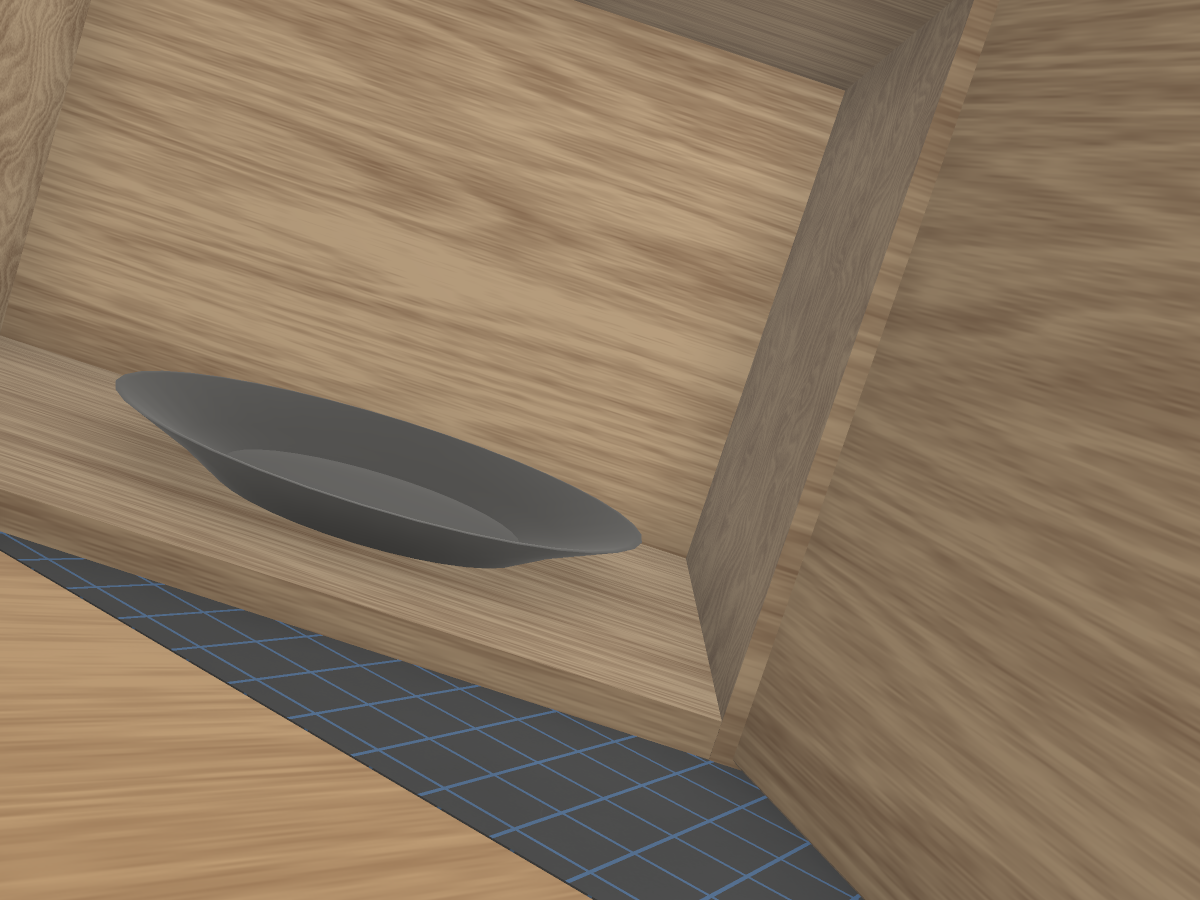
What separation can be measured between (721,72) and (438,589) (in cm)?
31.2

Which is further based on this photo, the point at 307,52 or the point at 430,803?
the point at 307,52

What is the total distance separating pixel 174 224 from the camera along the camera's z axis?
2.250 feet

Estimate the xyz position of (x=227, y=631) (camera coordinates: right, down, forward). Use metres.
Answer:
(-0.110, 0.053, 0.418)

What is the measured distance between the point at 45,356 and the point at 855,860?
1.560 feet

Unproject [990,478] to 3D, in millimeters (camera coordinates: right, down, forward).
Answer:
(100, 7, 362)

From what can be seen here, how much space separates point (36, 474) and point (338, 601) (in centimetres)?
11.5

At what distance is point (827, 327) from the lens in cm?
49.1

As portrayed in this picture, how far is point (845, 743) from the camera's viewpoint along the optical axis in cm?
39.1

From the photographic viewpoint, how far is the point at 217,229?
2.250ft

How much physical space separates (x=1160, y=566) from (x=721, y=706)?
18.1 centimetres

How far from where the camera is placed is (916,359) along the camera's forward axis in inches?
16.01

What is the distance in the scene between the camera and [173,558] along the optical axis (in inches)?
17.35

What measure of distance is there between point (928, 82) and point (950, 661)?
0.631 feet

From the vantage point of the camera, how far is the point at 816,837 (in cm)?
39.2

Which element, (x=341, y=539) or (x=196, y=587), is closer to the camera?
(x=196, y=587)

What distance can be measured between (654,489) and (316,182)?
8.68 inches

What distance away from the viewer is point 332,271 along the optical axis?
2.255 ft

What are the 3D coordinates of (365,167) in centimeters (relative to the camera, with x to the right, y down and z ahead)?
(-11.2, -13.5, 68.1)

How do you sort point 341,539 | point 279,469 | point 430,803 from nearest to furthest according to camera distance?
point 430,803 < point 341,539 < point 279,469

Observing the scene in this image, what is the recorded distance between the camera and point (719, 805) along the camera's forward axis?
0.408 m

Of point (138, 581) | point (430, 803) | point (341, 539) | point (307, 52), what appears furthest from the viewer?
point (307, 52)

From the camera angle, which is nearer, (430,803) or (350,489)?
(430,803)
